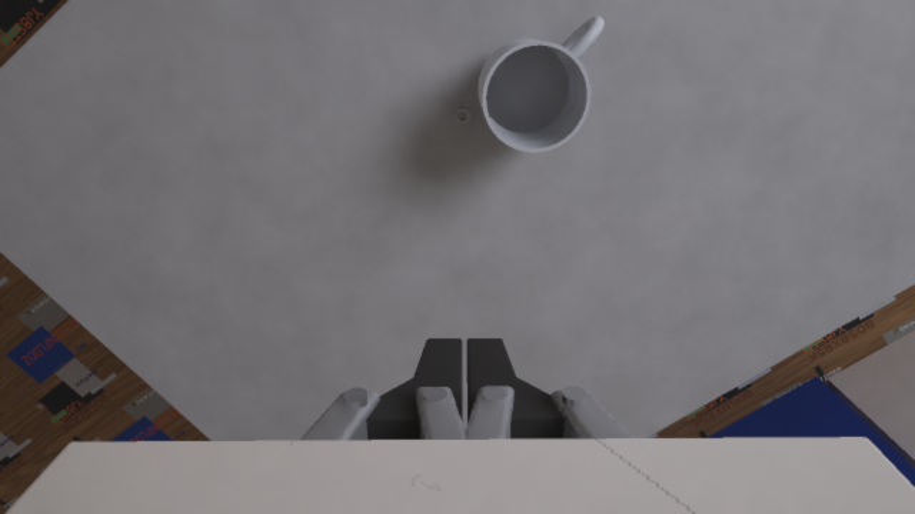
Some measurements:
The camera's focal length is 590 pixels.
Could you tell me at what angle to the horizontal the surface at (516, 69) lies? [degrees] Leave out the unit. 0
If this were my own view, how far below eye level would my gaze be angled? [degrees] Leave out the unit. 69
